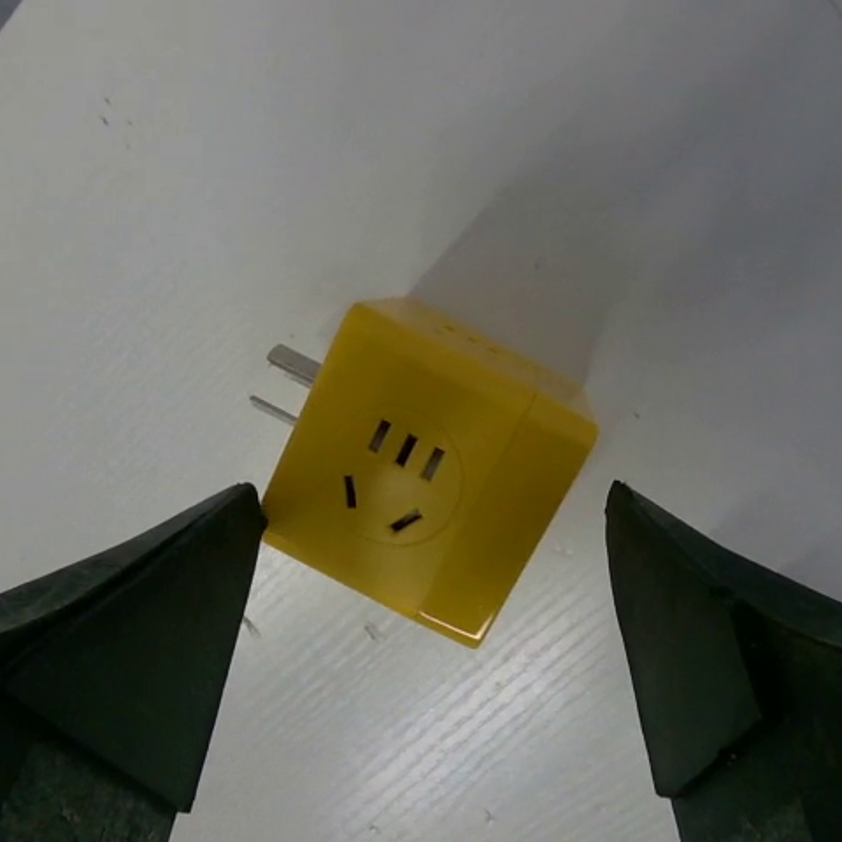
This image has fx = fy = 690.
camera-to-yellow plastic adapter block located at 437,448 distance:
0.141 m
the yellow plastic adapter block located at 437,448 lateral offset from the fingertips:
0.002 m to the right
